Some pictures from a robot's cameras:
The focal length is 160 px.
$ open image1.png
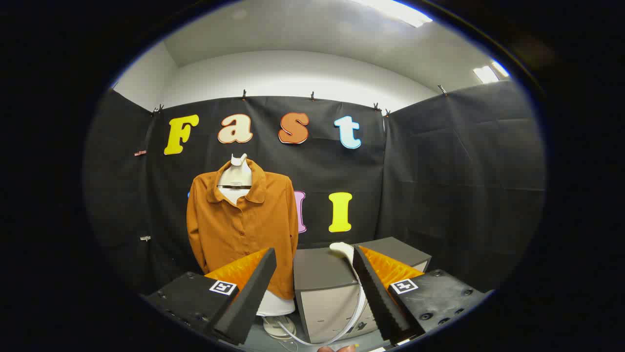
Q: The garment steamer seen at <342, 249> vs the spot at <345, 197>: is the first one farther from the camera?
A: No.
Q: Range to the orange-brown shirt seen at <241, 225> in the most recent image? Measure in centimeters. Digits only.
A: 51.8
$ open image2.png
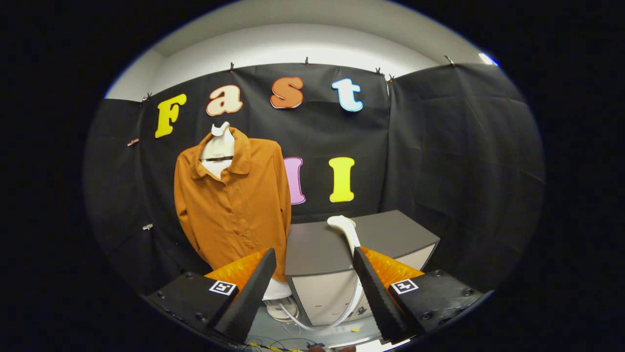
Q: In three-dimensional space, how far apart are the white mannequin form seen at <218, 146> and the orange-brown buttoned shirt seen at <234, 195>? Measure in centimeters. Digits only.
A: 20.1
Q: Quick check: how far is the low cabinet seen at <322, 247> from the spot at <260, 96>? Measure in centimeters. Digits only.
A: 97.3
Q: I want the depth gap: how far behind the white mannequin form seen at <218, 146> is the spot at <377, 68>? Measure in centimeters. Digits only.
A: 42.4
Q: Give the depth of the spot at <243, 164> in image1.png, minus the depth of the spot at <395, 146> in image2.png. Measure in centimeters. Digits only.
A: -44.6
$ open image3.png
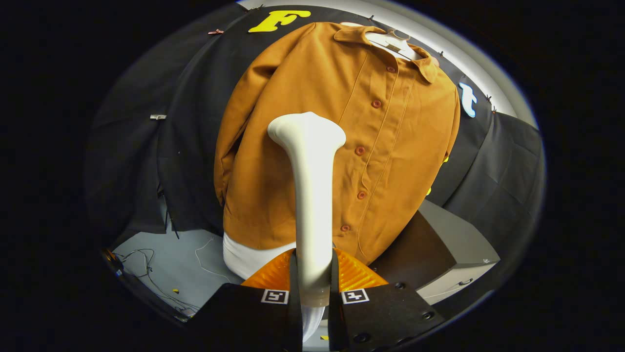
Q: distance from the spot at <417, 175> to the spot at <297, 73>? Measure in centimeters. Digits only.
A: 29.2
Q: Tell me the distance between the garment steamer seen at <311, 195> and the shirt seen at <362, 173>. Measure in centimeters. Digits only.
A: 15.9
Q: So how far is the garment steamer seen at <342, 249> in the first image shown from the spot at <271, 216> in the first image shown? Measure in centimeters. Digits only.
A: 33.4
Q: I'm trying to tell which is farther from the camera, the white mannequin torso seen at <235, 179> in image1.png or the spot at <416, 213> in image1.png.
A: spot at <416, 213> in image1.png
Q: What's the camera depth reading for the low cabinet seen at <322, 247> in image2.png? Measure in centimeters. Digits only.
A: 49.5
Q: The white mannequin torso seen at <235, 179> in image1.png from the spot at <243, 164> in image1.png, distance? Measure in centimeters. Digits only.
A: 7.3
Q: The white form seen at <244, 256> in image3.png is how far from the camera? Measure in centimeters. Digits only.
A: 31.5
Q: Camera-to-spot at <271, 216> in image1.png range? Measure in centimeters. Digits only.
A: 55.0
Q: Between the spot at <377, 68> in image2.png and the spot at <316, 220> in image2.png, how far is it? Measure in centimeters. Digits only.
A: 144.2
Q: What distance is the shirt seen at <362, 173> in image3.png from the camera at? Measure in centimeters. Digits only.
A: 25.8
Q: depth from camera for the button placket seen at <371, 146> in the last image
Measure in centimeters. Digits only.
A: 24.4
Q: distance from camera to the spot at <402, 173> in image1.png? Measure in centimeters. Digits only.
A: 107.9
